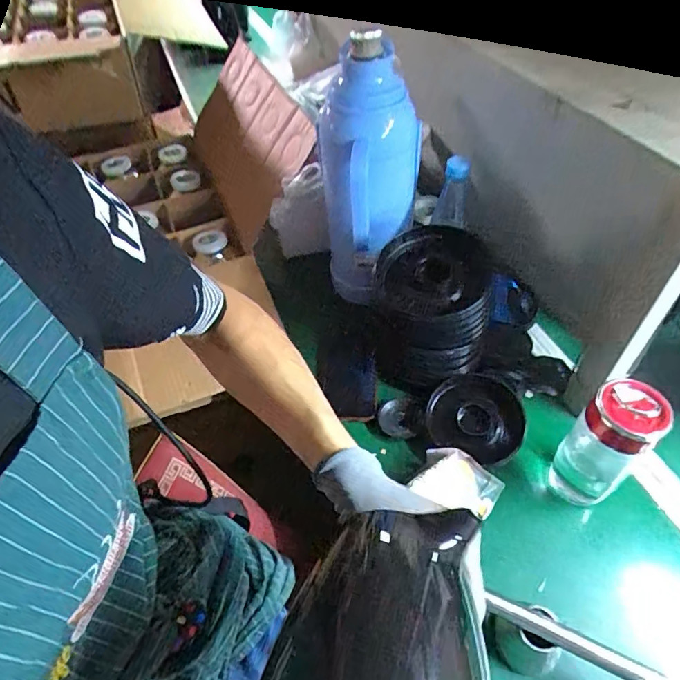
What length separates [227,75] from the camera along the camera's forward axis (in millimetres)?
877

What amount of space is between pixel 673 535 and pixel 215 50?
1.322 metres

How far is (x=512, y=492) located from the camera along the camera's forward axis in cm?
57.2

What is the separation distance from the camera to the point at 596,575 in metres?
0.533

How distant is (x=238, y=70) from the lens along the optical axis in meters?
0.861

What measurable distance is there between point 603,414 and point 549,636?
20.8cm

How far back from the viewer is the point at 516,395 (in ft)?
2.071

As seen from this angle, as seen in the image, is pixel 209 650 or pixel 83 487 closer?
pixel 83 487

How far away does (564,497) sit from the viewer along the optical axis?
0.580 meters

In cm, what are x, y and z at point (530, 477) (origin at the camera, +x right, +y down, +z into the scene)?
(23.6, 17.0, 59.4)

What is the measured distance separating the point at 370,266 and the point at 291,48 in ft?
1.868

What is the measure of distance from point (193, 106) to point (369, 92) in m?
0.924

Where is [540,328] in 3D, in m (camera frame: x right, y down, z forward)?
(0.307, -0.017, 0.734)

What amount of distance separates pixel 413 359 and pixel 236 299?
12.40 inches

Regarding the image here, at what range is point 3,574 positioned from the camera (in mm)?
224

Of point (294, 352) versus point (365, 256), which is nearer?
point (294, 352)

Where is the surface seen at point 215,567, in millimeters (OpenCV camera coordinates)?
(-114, 209, 440)

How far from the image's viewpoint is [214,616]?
411 mm

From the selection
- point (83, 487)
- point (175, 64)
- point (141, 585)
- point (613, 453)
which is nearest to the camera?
point (83, 487)

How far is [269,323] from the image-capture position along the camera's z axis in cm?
42.7

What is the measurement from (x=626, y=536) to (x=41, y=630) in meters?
0.576

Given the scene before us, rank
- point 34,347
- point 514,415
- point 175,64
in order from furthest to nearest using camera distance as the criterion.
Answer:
point 175,64
point 514,415
point 34,347
